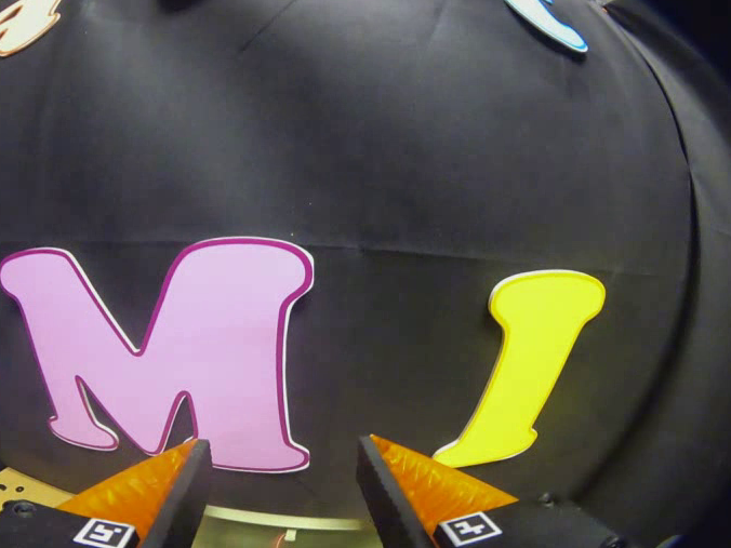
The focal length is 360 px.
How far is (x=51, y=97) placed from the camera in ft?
0.663

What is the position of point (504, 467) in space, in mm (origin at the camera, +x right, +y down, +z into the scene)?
(219, 295, 394)

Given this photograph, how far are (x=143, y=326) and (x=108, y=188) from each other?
15.0 cm

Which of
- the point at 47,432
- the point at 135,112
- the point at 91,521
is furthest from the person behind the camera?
the point at 47,432

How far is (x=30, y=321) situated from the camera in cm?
23.4

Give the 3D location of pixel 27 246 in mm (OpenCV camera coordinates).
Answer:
(-330, -41, 223)

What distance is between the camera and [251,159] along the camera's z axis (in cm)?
26.1

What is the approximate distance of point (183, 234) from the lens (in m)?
0.258

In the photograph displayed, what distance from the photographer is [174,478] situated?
90 millimetres

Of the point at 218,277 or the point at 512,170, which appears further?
the point at 512,170

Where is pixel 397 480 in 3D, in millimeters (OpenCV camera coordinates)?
(16, 81, 103)

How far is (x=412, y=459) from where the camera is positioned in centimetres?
11.8

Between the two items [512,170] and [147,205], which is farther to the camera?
[512,170]

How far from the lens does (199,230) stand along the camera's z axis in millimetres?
261

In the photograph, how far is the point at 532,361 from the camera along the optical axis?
1.089 feet

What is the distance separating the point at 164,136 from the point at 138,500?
0.298 m

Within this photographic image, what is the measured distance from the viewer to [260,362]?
287mm

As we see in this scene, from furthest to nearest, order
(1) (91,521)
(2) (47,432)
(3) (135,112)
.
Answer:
(2) (47,432)
(3) (135,112)
(1) (91,521)

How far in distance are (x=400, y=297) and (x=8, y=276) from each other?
0.408 meters

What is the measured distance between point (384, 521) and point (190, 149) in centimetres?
30.9

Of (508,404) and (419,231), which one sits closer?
(419,231)

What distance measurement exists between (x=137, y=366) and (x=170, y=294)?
0.095 metres

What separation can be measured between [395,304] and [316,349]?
82mm
